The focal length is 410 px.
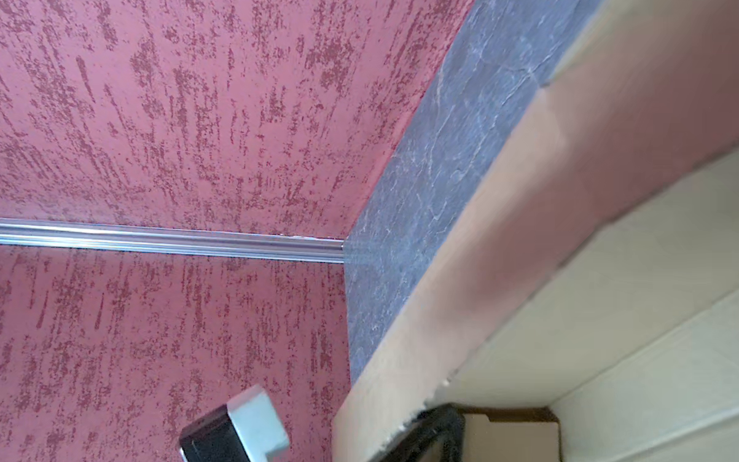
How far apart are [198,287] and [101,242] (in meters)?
0.189

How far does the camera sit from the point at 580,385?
9.19 inches

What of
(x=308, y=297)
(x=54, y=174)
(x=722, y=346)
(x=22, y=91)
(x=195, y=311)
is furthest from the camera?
(x=308, y=297)

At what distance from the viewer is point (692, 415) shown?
0.606 ft

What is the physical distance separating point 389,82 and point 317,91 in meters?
0.090

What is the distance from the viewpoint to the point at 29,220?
71.2 centimetres

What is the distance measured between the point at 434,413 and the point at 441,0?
38.6 cm

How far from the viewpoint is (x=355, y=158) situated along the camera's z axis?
65.2 cm

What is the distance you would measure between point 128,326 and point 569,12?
0.761 meters

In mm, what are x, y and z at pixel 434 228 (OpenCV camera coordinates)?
(70, 0, 458)

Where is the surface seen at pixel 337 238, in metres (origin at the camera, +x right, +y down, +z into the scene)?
(-0.070, 0.019, 0.884)

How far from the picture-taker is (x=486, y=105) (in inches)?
15.04

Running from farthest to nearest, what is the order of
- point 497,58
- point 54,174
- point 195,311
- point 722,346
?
1. point 195,311
2. point 54,174
3. point 497,58
4. point 722,346

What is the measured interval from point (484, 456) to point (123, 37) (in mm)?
489

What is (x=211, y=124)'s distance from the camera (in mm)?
556

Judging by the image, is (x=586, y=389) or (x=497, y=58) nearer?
(x=586, y=389)

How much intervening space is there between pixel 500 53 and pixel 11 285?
2.719ft

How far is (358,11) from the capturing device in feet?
1.464

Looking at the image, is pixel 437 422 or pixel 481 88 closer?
pixel 437 422

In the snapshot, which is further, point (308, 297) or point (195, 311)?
point (308, 297)

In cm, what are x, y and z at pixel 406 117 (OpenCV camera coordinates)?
(4.9, -14.3, 59.3)

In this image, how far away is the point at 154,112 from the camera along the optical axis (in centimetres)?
52.9

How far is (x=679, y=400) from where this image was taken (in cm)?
19.0
